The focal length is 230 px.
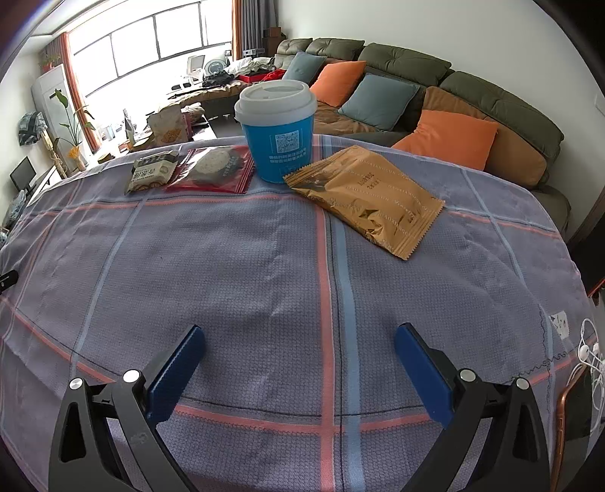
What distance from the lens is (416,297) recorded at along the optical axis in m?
0.124

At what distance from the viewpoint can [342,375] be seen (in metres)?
0.101

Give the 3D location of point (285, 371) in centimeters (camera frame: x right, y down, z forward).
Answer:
(-0.6, 5.3, 10.3)

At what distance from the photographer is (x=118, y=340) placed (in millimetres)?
106

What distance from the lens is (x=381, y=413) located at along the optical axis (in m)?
0.088

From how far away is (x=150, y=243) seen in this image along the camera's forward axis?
0.493ft

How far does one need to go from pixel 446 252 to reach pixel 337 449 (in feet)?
0.466

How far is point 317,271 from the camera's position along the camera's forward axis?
0.445 feet

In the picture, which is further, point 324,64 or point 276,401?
point 324,64

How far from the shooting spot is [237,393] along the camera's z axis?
0.095 meters

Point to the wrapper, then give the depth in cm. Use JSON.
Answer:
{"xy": [365, 193], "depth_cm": 16.0}

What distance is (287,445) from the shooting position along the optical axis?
3.16 inches

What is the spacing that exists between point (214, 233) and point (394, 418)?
0.157 metres

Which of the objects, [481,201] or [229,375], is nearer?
[229,375]

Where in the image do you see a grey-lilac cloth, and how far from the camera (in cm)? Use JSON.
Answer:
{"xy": [234, 265], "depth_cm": 13.8}

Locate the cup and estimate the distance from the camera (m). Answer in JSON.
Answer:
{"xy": [277, 130], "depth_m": 0.143}

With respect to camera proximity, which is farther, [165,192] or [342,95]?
[342,95]

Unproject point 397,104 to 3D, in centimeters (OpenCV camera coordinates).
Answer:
(51.9, -81.8, 92.9)

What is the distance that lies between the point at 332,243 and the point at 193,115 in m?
1.338

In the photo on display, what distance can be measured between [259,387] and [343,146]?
0.732 ft
